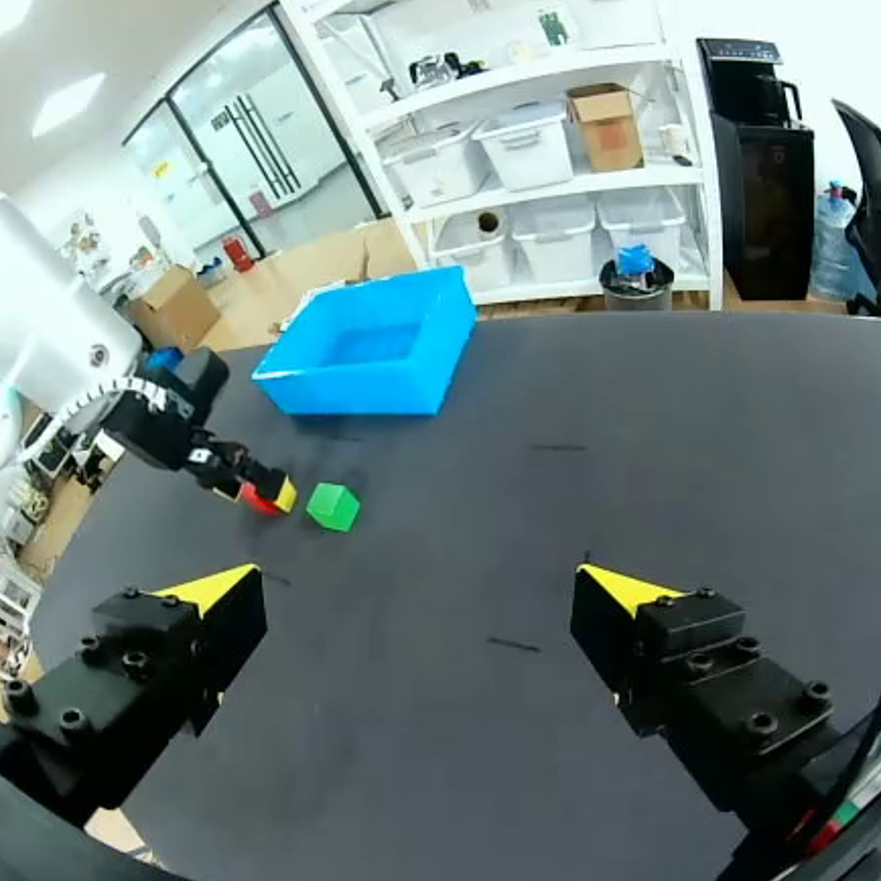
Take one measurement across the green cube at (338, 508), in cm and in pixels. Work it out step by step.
Real size ~ 4.4 cm
Edges: (311, 495), (357, 518)
Size in the image = sqrt((357 - 311)**2 + (518 - 495)**2) = 51 px
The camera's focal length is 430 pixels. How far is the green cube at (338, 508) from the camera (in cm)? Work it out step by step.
Depth = focal length * real size / size in the image = 430 * 4.4 / 51 = 37.1 cm
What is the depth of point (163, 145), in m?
3.125
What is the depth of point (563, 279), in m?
1.487
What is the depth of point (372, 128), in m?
1.513
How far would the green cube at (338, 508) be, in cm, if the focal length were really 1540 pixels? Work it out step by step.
Depth = focal length * real size / size in the image = 1540 * 4.4 / 51 = 132.9 cm
